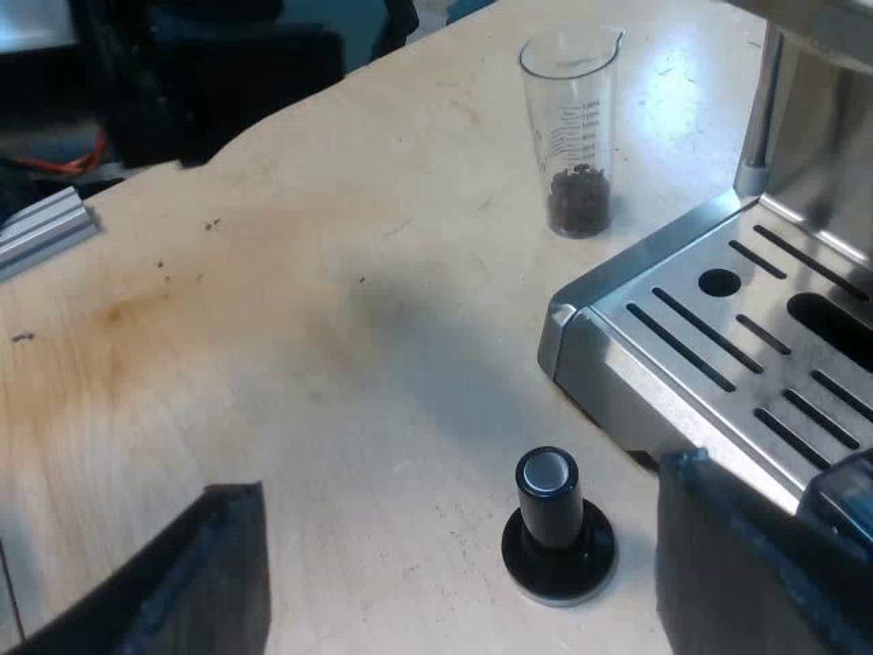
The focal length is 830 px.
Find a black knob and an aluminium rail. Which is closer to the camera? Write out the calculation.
Black knob: pixel (554, 527), depth ≈ 34.0 cm
Aluminium rail: pixel (48, 225), depth ≈ 59.7 cm
Compare the depths: 34.0 < 59.7
Closer: black knob
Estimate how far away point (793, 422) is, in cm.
34.1
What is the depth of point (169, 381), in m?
0.496
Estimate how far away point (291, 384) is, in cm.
47.7
